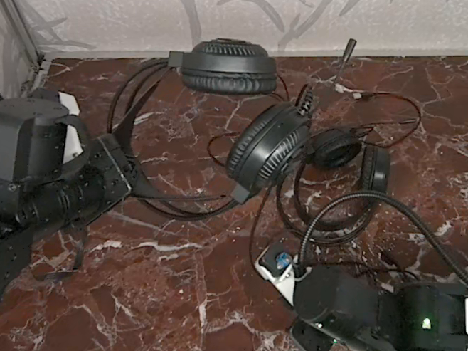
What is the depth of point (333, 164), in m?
1.018
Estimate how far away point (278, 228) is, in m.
0.958
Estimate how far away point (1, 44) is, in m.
1.151
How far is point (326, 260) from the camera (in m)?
0.920
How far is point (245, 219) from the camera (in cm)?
97.3
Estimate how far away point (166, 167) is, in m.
1.052
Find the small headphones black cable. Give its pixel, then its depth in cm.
(357, 95), 115.7 cm
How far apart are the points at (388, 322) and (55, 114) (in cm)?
38.7
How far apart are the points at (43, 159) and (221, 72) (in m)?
0.179
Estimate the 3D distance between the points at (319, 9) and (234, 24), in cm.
19.9
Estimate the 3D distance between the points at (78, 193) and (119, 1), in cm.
74.9
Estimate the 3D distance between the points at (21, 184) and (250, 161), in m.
0.204
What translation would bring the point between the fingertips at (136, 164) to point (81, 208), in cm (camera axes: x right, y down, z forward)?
-2.1, 2.7, -13.2
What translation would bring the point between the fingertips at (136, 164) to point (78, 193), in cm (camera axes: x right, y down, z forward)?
-2.3, 1.1, -13.5
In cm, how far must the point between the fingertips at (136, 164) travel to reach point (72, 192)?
14.5
